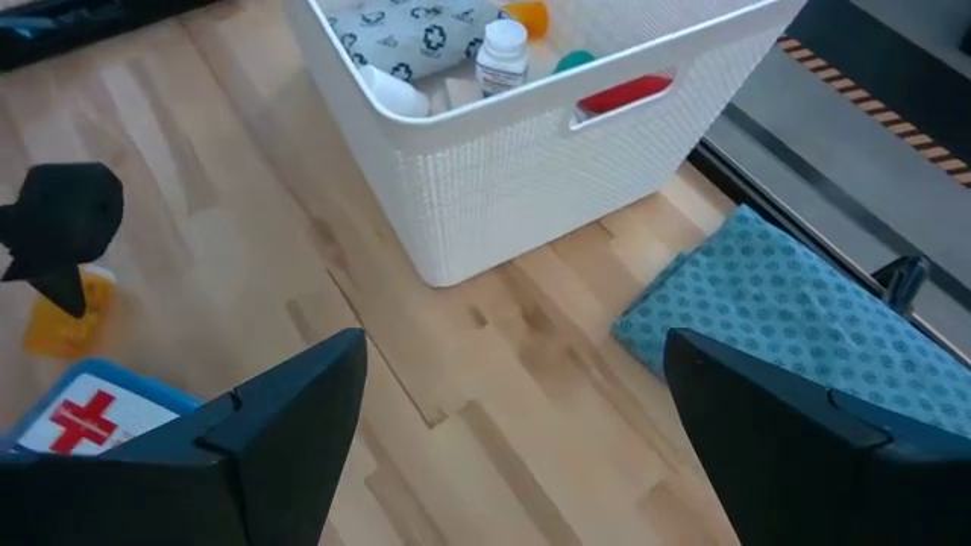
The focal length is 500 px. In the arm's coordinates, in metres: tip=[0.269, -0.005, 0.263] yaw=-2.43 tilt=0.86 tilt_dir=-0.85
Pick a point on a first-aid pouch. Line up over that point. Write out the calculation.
First-aid pouch: pixel (91, 417)
Where the gripper would land: (504, 485)
Offset right in the image ≈ -0.267 m
Offset up in the image ≈ 0.031 m
Image right, in the arm's axes = (cos(yaw), sin(yaw)) = (cos(-2.43), sin(-2.43)) = (-0.757, -0.653)
Image up, in the arm's axes = (-sin(yaw), cos(yaw)) = (0.653, -0.757)
Move = offset right · image right + offset up · image up = -0.267 · (-0.757, -0.653) + 0.031 · (0.653, -0.757) = (0.222, 0.151) m
Target = tip + move = (0.269, -0.005) + (0.222, 0.151) = (0.491, 0.146) m
Length of the move = √(0.222² + 0.151²) = 0.268 m
Lined up before moving (within 0.02 m)? 0.268 ≥ 0.02, so no
